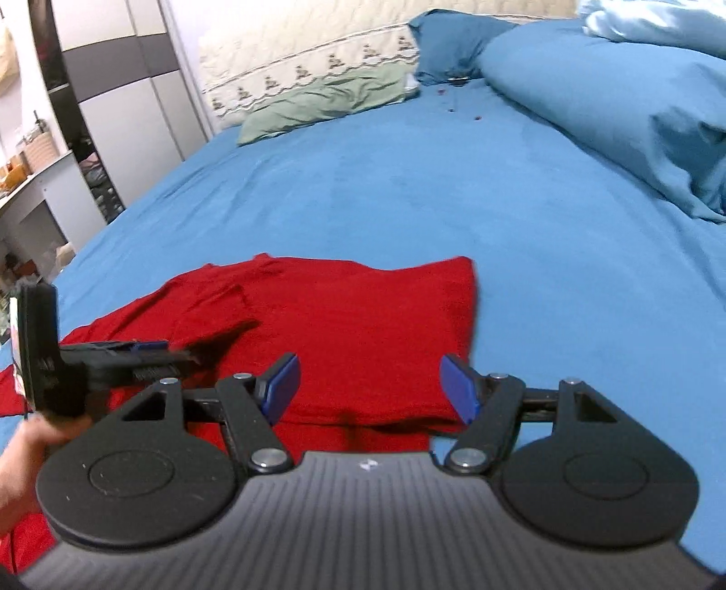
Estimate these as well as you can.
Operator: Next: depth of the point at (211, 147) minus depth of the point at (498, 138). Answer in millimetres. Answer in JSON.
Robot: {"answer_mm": 616}
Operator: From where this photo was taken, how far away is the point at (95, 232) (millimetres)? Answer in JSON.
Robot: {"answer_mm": 886}
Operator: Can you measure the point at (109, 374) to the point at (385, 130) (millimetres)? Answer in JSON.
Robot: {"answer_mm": 690}
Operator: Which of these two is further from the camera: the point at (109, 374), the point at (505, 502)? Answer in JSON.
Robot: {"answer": "point at (109, 374)"}
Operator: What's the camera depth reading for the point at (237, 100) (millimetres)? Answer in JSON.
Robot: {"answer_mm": 1333}
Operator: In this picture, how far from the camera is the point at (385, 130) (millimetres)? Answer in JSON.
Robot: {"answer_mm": 682}
